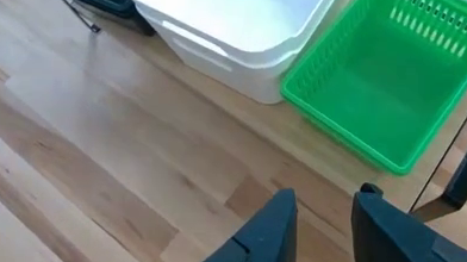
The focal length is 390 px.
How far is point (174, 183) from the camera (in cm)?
38.4
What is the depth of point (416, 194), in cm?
32.1
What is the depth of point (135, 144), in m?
0.402
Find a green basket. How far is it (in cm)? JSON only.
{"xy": [379, 81], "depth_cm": 35.5}
